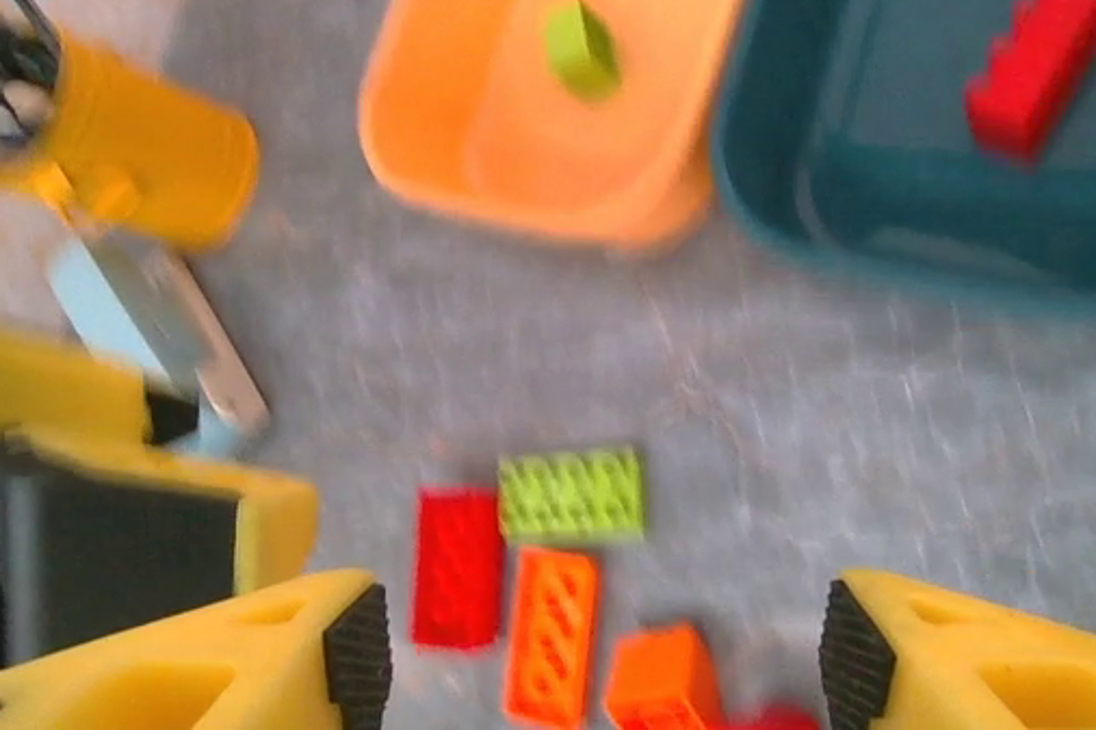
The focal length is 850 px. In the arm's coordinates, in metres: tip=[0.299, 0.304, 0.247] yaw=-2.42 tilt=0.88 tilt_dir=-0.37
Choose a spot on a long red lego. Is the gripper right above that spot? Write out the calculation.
Long red lego: at (1038, 63)
Going straight down, the gripper lands at: (930, 567)
Offset right in the image ≈ 0.057 m
Offset up in the image ≈ 0.157 m
Image right, in the arm's axes = (cos(yaw), sin(yaw)) = (cos(-2.42), sin(-2.42)) = (-0.751, -0.661)
Image up, in the arm's axes = (-sin(yaw), cos(yaw)) = (0.661, -0.751)
Move = offset right × image right + offset up × image up = 0.057 × (-0.751, -0.661) + 0.157 × (0.661, -0.751) = (0.061, -0.156) m
New position = tip + move = (0.299, 0.304) + (0.061, -0.156) = (0.360, 0.148) m
Distance to move = √(0.061² + (-0.156)²) = 0.168 m
Lined up (within 0.02 m)? 0.168 ≥ 0.02, so no
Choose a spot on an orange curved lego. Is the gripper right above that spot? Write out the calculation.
Orange curved lego: at (557, 583)
Going straight down, the gripper lands at: (930, 567)
Offset right in the image ≈ -0.140 m
Offset up in the image ≈ -0.006 m
Image right, in the arm's axes = (cos(yaw), sin(yaw)) = (cos(-2.42), sin(-2.42)) = (-0.751, -0.661)
Image up, in the arm's axes = (-sin(yaw), cos(yaw)) = (0.661, -0.751)
Move = offset right × image right + offset up × image up = -0.140 × (-0.751, -0.661) + (-0.006) × (0.661, -0.751) = (0.101, 0.097) m
New position = tip + move = (0.299, 0.304) + (0.101, 0.097) = (0.400, 0.401) m
Distance to move = √(0.101² + 0.097²) = 0.140 m
Lined up (within 0.02 m)? 0.140 ≥ 0.02, so no
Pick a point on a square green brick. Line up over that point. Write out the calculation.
Square green brick: at (557, 497)
Going straight down, the gripper lands at: (930, 567)
Offset right in the image ≈ -0.140 m
Offset up in the image ≈ 0.027 m
Image right, in the arm's axes = (cos(yaw), sin(yaw)) = (cos(-2.42), sin(-2.42)) = (-0.751, -0.661)
Image up, in the arm's axes = (-sin(yaw), cos(yaw)) = (0.661, -0.751)
Move = offset right × image right + offset up × image up = -0.140 × (-0.751, -0.661) + 0.027 × (0.661, -0.751) = (0.123, 0.072) m
New position = tip + move = (0.299, 0.304) + (0.123, 0.072) = (0.422, 0.376) m
Distance to move = √(0.123² + 0.072²) = 0.143 m
Lined up already (within 0.02 m)? 0.143 ≥ 0.02, so no
